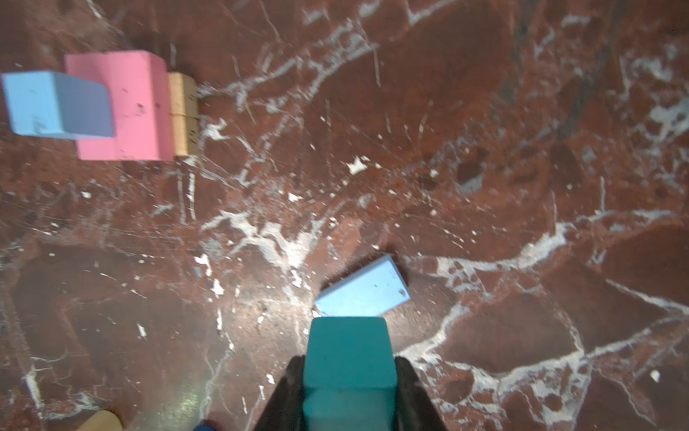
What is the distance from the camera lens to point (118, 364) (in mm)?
239

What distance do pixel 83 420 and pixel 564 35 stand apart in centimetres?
48.3

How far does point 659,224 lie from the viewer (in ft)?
0.544

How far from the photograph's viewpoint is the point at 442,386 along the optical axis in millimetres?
201

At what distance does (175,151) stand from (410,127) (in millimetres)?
159

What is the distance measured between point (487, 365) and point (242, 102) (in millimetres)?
249

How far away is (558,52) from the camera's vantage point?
15.9cm

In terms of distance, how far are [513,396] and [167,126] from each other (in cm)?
30.1

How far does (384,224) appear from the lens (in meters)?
0.188

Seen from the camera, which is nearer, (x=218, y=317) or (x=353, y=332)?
(x=353, y=332)

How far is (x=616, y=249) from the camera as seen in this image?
0.171 metres

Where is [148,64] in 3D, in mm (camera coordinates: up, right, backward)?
(85, -118, -162)

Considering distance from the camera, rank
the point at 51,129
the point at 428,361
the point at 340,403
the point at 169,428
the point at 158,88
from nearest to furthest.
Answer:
the point at 340,403, the point at 51,129, the point at 158,88, the point at 428,361, the point at 169,428

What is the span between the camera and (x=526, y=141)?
168 mm

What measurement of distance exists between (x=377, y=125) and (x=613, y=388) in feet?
0.780

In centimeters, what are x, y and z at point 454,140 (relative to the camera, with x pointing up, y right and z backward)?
(4.5, 7.2, -17.4)

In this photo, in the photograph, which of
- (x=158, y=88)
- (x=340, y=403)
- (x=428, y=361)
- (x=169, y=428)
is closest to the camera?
(x=340, y=403)

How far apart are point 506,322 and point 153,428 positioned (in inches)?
12.47

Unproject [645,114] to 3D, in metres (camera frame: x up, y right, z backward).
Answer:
(0.056, 0.179, -0.158)

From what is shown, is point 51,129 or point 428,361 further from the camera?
point 428,361

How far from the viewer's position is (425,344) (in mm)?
198

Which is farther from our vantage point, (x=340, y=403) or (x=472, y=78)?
(x=472, y=78)

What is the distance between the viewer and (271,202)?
0.644 ft
